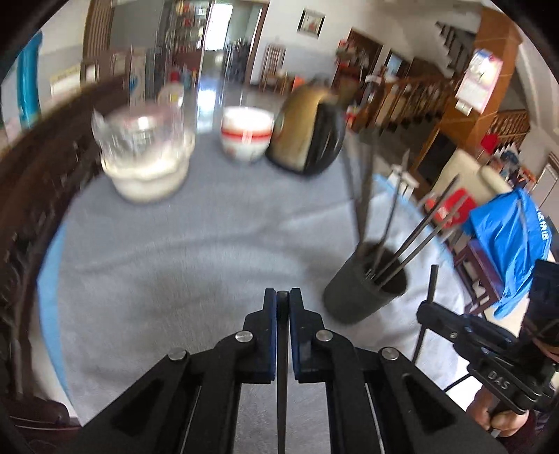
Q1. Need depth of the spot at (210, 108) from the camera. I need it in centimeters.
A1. 233.4 centimeters

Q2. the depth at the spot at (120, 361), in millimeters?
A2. 173 millimeters

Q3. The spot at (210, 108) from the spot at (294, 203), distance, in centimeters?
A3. 269.4 centimeters

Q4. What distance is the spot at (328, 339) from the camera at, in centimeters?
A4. 8.2 centimeters

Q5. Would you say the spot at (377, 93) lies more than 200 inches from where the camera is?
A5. No

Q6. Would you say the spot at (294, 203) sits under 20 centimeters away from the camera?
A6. No

